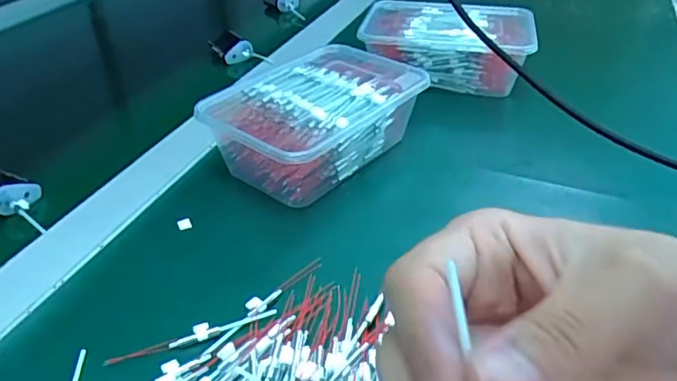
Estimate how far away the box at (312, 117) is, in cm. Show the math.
Endpoints: (237, 179), (415, 67)
Physical span ≈ 17.3 cm
Span in pixels = √((415 - 237)² + (179 - 67)²) = 210 px
Focal length ≈ 530 px
Distance from the camera = focal length × physical span / span in pixels = 530 × 17.3 / 210 = 43.7 cm
